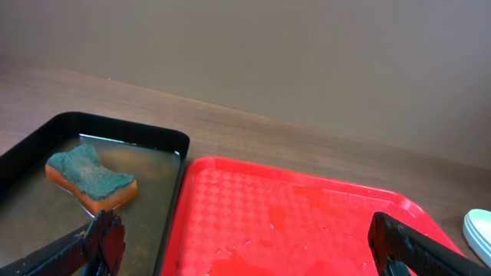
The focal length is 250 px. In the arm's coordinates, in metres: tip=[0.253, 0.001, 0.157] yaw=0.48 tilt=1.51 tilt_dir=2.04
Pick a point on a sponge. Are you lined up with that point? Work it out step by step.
Sponge: pixel (93, 178)
Going straight down, the gripper lands: below the image
Offset right in the image ≈ -0.136 m
Offset up in the image ≈ 0.148 m
Image right, in the arm's axes = (cos(yaw), sin(yaw)) = (cos(0.48), sin(0.48)) = (0.887, 0.462)
Image up, in the arm's axes = (-sin(yaw), cos(yaw)) = (-0.462, 0.887)
Move = offset right × image right + offset up × image up = -0.136 × (0.887, 0.462) + 0.148 × (-0.462, 0.887) = (-0.189, 0.068) m
Target = tip + move = (0.253, 0.001) + (-0.189, 0.068) = (0.064, 0.069) m
Length of the move = √((-0.189)² + 0.068²) = 0.201 m
Lined up (within 0.02 m)? 0.201 ≥ 0.02, so no
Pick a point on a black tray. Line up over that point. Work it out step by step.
Black tray: pixel (131, 126)
Going straight down, the gripper lands: below the image
Offset right in the image ≈ -0.140 m
Offset up in the image ≈ 0.263 m
Image right, in the arm's axes = (cos(yaw), sin(yaw)) = (cos(0.48), sin(0.48)) = (0.887, 0.462)
Image up, in the arm's axes = (-sin(yaw), cos(yaw)) = (-0.462, 0.887)
Move = offset right × image right + offset up × image up = -0.140 × (0.887, 0.462) + 0.263 × (-0.462, 0.887) = (-0.246, 0.169) m
Target = tip + move = (0.253, 0.001) + (-0.246, 0.169) = (0.007, 0.170) m
Length of the move = √((-0.246)² + 0.169²) = 0.298 m
Lined up before moving (within 0.02 m)? 0.298 ≥ 0.02, so no
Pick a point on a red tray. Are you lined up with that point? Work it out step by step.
Red tray: pixel (322, 200)
Going straight down, the gripper lands: below the image
Offset right in the image ≈ 0.171 m
Offset up in the image ≈ 0.229 m
Image right, in the arm's axes = (cos(yaw), sin(yaw)) = (cos(0.48), sin(0.48)) = (0.887, 0.462)
Image up, in the arm's axes = (-sin(yaw), cos(yaw)) = (-0.462, 0.887)
Move = offset right × image right + offset up × image up = 0.171 × (0.887, 0.462) + 0.229 × (-0.462, 0.887) = (0.046, 0.282) m
Target = tip + move = (0.253, 0.001) + (0.046, 0.282) = (0.299, 0.283) m
Length of the move = √(0.046² + 0.282²) = 0.286 m
Lined up (within 0.02 m)? 0.286 ≥ 0.02, so no
